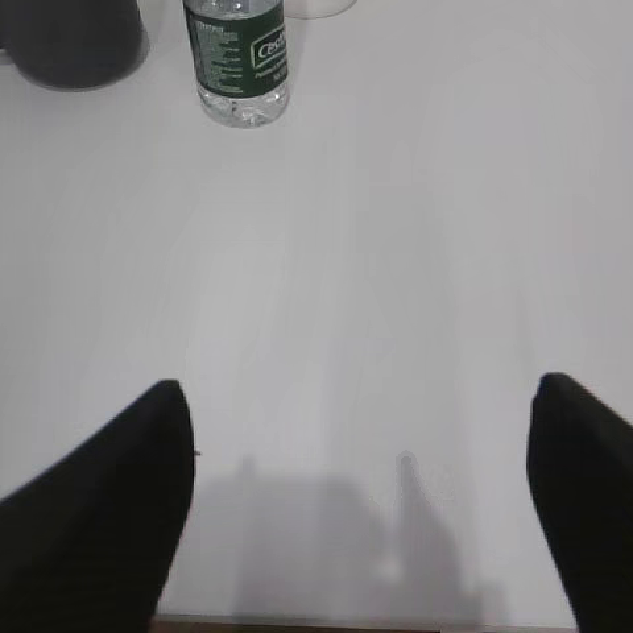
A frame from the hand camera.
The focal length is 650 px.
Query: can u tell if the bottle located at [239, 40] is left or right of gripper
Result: Left
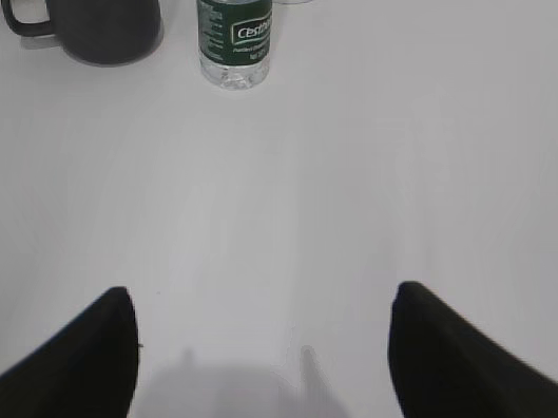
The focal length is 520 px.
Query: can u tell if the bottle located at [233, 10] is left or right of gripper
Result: Left
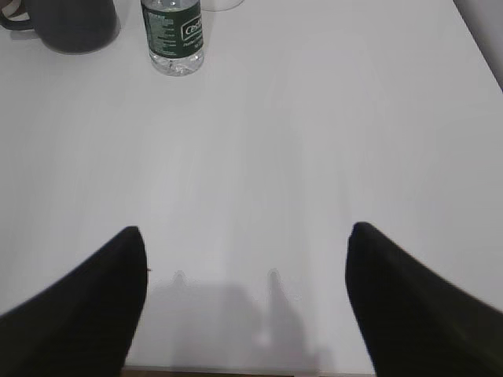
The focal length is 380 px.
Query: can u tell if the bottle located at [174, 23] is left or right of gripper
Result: Left
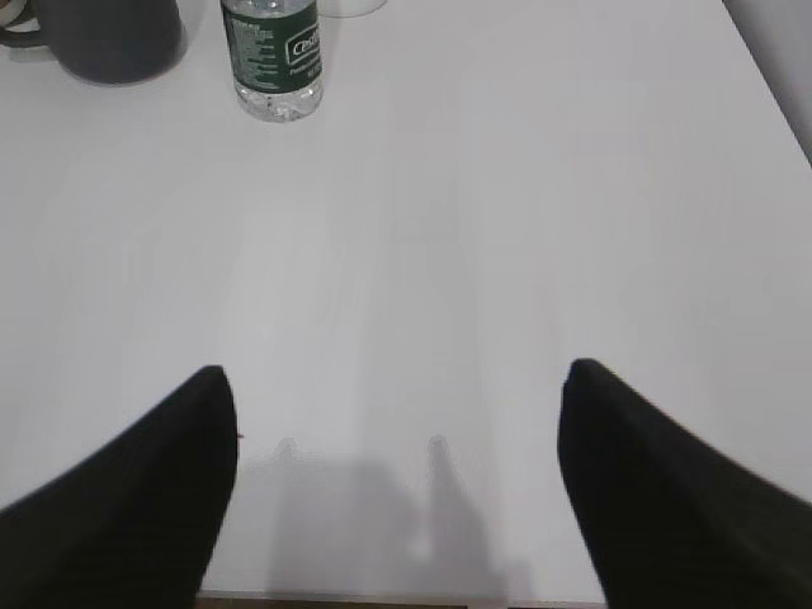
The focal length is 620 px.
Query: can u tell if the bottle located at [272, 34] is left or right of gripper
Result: Left
